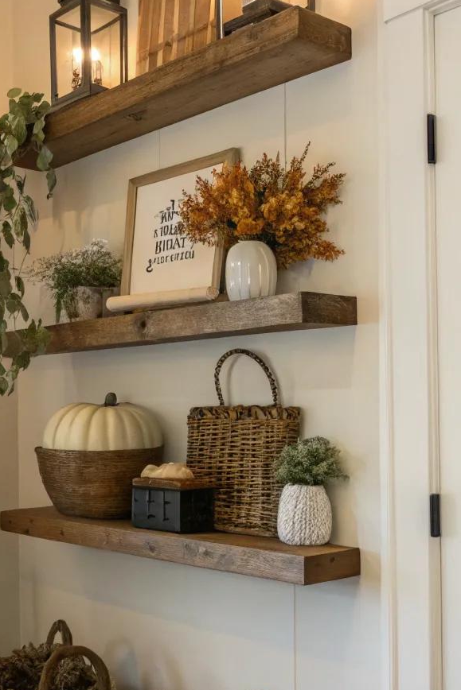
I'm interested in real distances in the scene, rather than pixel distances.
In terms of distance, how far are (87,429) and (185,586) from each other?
1.80ft

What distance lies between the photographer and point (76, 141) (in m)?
3.05

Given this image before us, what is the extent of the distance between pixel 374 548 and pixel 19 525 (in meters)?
1.34

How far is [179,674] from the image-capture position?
272 cm

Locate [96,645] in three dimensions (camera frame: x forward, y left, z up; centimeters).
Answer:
(306, 45, -102)

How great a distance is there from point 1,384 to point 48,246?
0.65m

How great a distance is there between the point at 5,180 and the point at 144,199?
2.12ft

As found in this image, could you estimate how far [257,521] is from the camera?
2.37 meters

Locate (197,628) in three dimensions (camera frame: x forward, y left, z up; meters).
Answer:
(2.67, 0.10, -0.83)

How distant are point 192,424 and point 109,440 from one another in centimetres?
28

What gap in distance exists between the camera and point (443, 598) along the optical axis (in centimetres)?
205

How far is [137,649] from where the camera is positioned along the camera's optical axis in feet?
9.48

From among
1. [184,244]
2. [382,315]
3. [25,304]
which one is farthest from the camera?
[25,304]

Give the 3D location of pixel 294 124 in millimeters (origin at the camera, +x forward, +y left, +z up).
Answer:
(2478, -163, 560)

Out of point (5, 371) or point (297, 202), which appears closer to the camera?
point (297, 202)

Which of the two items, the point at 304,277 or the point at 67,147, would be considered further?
the point at 67,147

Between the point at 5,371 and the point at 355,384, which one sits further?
the point at 5,371

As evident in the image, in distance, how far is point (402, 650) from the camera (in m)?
2.08

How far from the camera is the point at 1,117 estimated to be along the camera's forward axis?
3288 mm

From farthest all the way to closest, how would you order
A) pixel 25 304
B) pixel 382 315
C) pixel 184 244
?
1. pixel 25 304
2. pixel 184 244
3. pixel 382 315

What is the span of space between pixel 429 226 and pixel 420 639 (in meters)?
0.91

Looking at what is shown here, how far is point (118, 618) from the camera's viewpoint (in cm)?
298

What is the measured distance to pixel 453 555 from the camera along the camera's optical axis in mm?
2035
